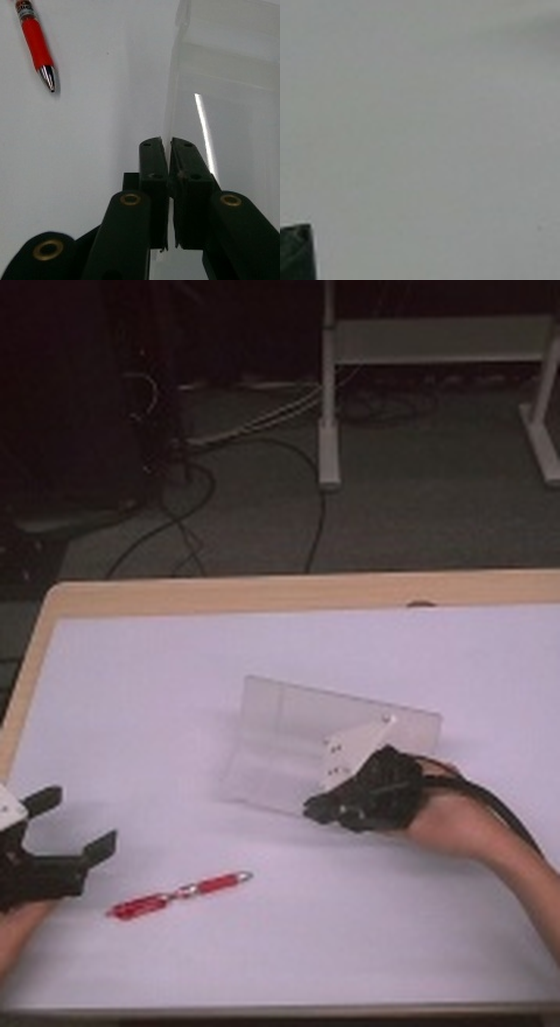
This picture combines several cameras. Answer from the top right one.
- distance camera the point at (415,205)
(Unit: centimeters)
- 20.2 cm
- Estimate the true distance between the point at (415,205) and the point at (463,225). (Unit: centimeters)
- 1.8 cm
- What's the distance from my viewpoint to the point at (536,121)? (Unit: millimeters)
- 236 mm
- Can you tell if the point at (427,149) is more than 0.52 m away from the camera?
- no
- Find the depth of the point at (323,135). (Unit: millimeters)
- 236 mm
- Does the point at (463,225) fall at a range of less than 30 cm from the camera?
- yes
